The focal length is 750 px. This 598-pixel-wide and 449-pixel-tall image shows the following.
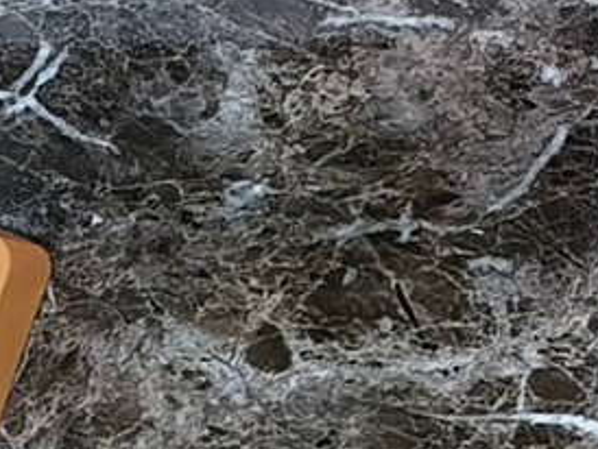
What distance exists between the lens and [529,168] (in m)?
0.252

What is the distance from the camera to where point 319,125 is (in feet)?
0.861

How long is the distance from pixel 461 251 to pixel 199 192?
94 millimetres

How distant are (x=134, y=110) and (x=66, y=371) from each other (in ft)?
0.326

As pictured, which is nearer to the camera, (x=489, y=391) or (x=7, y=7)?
(x=489, y=391)

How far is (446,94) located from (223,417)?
13.7 cm

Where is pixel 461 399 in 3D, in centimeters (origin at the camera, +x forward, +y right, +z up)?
(24.3, 5.5, -5.9)

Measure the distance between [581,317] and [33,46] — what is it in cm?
23.0

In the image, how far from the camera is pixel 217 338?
10.06 inches

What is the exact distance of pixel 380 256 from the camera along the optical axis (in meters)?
0.253

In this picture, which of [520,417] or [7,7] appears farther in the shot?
[7,7]

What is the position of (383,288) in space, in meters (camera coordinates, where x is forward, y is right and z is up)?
(0.252, 0.028, -0.022)

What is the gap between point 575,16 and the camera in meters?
0.258

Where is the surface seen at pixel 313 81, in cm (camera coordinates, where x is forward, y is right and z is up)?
(26.5, 0.5, 5.1)

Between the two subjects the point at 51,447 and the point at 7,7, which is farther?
the point at 7,7

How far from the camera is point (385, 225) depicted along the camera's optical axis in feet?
0.835

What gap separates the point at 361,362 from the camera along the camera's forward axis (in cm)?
24.9

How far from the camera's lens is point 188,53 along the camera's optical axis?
0.893ft

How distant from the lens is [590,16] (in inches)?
10.12

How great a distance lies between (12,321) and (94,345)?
1.24 inches
